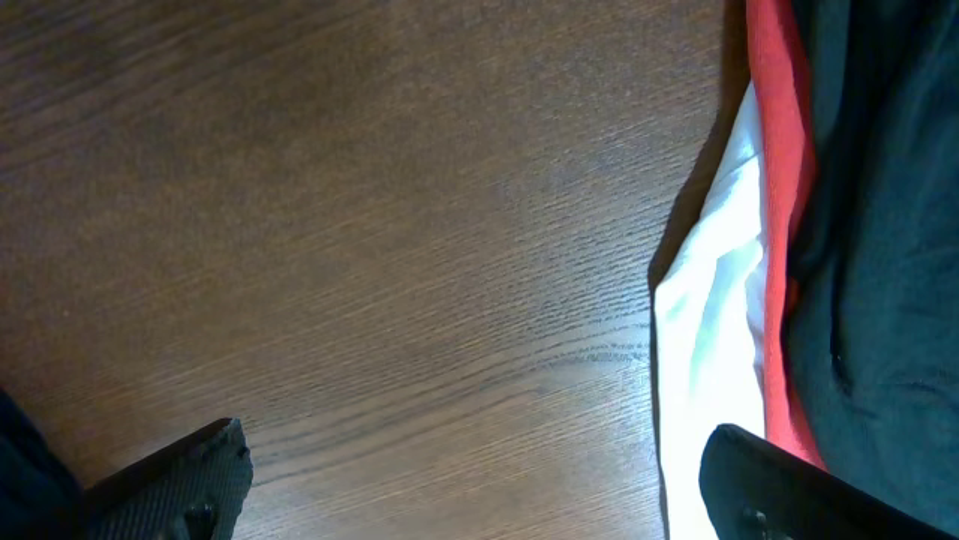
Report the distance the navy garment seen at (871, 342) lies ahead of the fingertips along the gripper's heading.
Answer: 0.094 m or so.
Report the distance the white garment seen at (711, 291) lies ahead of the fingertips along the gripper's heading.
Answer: 0.118 m or so.
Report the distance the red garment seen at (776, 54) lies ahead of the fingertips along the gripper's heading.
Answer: 0.118 m or so.
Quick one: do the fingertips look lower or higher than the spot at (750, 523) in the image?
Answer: The fingertips are higher in the image.
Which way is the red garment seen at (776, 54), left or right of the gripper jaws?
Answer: My answer: right.
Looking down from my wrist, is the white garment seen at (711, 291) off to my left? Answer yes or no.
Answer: No.
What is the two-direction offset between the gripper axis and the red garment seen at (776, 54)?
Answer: Aligning the claw with the red garment seen at (776, 54) in the gripper's frame takes 0.108 m right and 0.069 m up.
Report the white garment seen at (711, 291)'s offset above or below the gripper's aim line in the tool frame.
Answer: Move 0.026 m down.
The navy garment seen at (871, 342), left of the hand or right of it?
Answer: Hmm, right.
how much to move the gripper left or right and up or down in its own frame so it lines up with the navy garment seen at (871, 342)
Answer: The gripper should go 0.160 m right and 0.037 m down.
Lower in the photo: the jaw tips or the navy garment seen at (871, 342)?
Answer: The jaw tips are lower in the photo.
